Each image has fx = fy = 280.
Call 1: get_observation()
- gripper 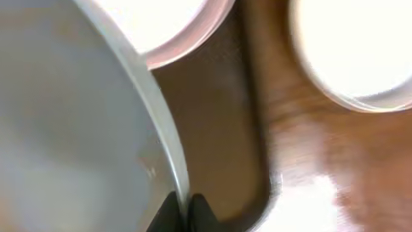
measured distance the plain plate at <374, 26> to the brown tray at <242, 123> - 16.5 centimeters
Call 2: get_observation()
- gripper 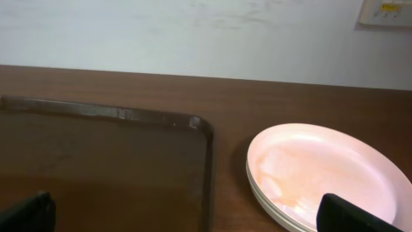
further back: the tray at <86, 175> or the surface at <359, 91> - the surface at <359, 91>
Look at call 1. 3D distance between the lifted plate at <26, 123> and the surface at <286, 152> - 22.5 centimeters
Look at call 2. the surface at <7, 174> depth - 31.6 centimeters
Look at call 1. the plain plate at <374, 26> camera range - 28.3 centimeters
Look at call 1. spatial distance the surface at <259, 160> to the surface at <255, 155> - 0.7 centimeters
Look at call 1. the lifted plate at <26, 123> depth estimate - 12.3 centimeters
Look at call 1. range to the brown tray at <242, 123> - 26.3 centimeters
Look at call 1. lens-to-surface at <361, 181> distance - 30.0 centimeters
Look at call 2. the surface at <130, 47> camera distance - 58.1 centimeters
